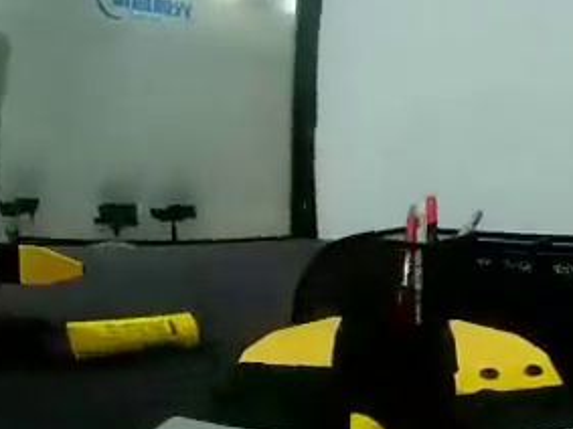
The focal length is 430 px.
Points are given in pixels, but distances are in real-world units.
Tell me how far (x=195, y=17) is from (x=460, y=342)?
1.012 metres

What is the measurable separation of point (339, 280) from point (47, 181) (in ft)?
2.508

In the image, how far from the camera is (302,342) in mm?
101

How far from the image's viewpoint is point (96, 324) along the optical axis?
1.034 ft

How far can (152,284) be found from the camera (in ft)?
1.851

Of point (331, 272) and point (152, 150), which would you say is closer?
point (331, 272)

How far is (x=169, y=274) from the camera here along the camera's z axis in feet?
2.088

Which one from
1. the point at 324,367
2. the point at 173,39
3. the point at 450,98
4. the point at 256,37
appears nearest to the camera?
the point at 324,367

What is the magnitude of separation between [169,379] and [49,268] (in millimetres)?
114

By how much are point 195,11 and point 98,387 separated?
0.902 metres

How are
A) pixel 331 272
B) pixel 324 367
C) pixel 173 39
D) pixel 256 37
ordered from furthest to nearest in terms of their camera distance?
1. pixel 256 37
2. pixel 173 39
3. pixel 331 272
4. pixel 324 367

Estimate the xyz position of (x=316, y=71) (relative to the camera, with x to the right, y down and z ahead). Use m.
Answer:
(0.071, -0.364, 1.056)

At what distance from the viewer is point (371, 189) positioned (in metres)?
0.897

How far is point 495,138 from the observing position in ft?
2.005

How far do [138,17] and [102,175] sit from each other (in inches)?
14.19

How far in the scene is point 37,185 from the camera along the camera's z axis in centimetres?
83.1

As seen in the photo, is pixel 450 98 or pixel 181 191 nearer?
pixel 450 98

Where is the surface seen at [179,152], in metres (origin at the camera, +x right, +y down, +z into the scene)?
(-0.252, -0.132, 0.968)

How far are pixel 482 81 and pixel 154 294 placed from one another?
1.929 ft

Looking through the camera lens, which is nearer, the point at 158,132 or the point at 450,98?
the point at 450,98

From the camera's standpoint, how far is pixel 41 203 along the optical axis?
840mm

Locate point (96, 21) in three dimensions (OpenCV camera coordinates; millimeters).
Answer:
(-457, -395, 835)

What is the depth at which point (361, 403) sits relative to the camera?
255 millimetres
